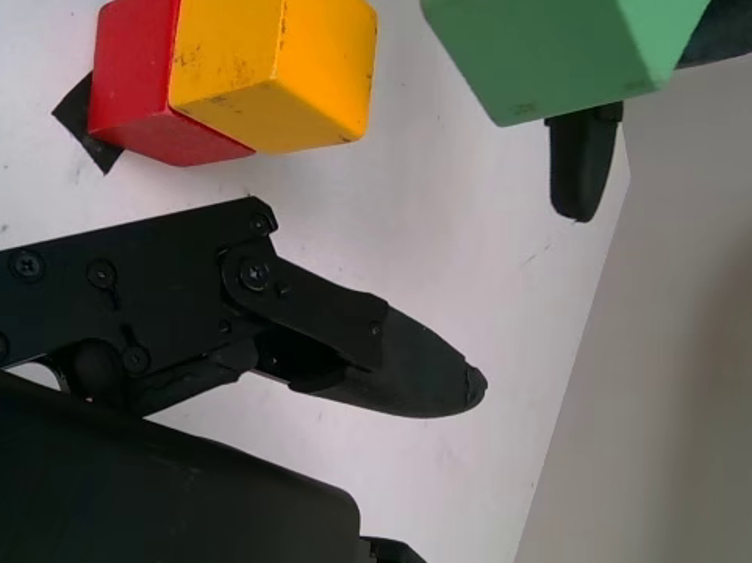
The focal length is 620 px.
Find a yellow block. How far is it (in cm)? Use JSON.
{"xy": [274, 39], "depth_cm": 17.4}
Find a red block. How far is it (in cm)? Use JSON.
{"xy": [132, 118], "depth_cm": 21.4}
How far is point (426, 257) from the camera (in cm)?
44.8
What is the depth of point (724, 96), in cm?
125.7
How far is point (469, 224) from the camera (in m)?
0.502
